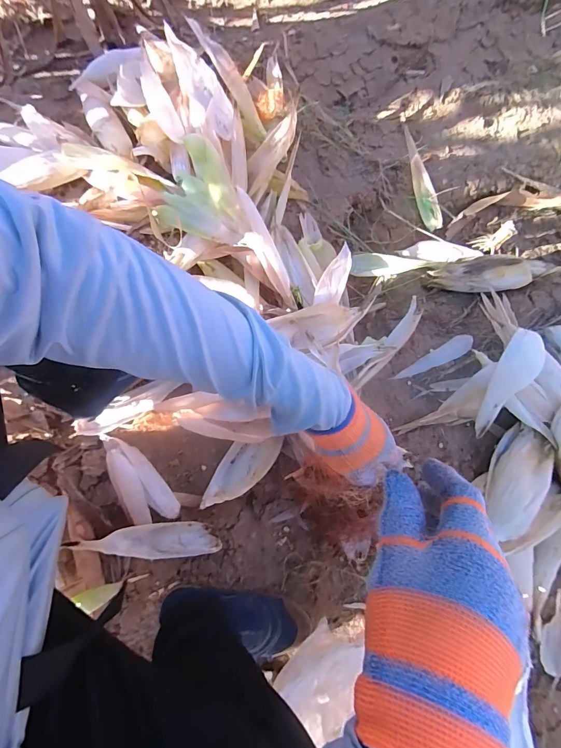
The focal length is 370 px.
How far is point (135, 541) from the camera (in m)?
0.597
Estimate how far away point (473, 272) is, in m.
0.745
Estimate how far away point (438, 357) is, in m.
0.725
